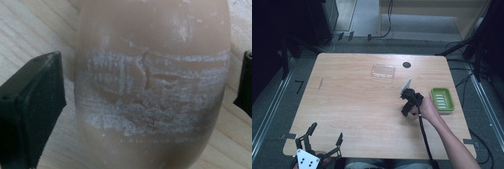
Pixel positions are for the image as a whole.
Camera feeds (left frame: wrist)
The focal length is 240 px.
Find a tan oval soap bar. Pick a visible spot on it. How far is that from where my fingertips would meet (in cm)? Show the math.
Where the fingertips would meet: pixel (157, 72), depth ≈ 11.2 cm
Tan oval soap bar: pixel (153, 64), depth ≈ 7.4 cm
Ahead = object depth - fingertip depth = 7.4 - 11.2 = -3.8 cm
Right of the fingertips ≈ -0.4 cm
Down from the fingertips ≈ -0.5 cm
Straight-line distance = sqrt(ahead^2 + right^2 + down^2) = sqrt((-3.8)^2 + (-0.4)^2 + (-0.5)^2) = 3.9 cm
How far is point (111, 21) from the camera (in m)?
0.074
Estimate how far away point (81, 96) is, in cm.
8.5
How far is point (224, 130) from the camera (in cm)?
11.9
